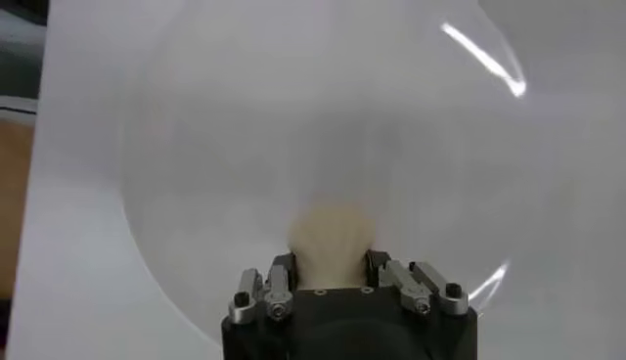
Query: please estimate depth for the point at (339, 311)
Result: approximately 15 cm
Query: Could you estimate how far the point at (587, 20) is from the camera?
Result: approximately 30 cm
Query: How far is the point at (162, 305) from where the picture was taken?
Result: approximately 25 cm
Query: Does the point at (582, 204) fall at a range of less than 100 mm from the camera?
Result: no
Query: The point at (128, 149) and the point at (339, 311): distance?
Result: approximately 20 cm
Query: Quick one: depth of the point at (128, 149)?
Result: approximately 24 cm
